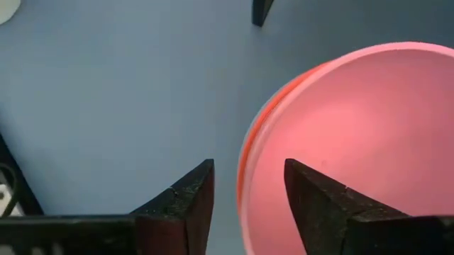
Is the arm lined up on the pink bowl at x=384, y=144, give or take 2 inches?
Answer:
nope
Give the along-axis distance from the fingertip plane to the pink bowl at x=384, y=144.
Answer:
approximately 1.8 inches
